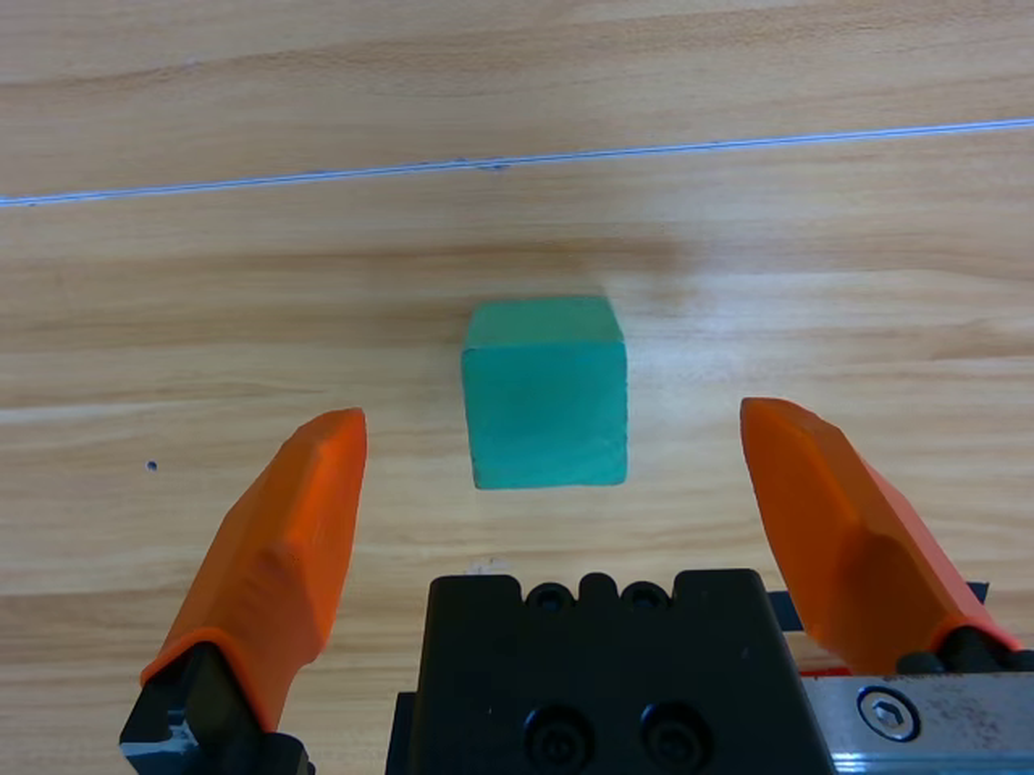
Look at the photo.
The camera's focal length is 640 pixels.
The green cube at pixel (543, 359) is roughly 3.9cm across.
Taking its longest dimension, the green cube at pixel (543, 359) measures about 5.5cm.
